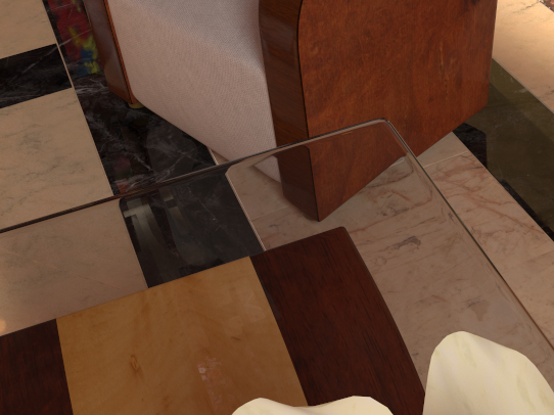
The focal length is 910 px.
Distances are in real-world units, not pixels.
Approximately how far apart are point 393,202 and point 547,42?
49.7 inches

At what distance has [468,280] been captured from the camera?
3.29 feet

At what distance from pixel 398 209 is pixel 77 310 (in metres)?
0.39

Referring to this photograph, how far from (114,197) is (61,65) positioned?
1.29 metres

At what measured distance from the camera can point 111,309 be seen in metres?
1.04

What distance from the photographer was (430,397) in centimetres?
39

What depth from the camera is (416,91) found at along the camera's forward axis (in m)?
1.75

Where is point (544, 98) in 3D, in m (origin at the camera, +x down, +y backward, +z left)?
(-0.25, -2.02, -0.61)

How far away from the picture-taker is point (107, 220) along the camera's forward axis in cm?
115

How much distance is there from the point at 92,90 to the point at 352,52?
0.92 meters

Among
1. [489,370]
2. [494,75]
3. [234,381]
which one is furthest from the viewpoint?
[494,75]

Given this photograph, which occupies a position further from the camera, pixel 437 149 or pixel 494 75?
pixel 494 75

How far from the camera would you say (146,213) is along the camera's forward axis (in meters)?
1.15

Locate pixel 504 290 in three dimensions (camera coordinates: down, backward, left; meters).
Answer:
(0.09, -0.99, -0.25)

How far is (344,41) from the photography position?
60.4 inches

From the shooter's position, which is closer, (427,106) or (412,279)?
(412,279)

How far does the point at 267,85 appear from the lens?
1.61m

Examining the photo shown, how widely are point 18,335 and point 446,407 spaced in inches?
28.9

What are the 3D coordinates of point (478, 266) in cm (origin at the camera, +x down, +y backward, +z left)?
(7, -102, -23)

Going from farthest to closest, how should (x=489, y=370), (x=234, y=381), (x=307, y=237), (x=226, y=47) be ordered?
(x=226, y=47) → (x=307, y=237) → (x=234, y=381) → (x=489, y=370)

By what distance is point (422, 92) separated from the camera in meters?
1.77

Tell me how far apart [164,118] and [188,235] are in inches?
37.7

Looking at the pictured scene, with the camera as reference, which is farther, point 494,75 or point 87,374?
point 494,75
